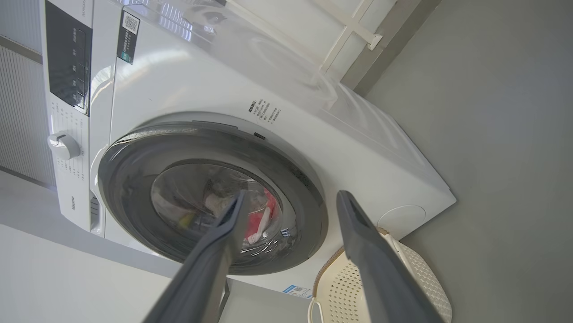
With the gripper opened to 3 cm, will the knob fit between the fingers? (Y/N)

N.

What distance separates the knob from the door? In cm, please.

Roughly 13.8 cm.

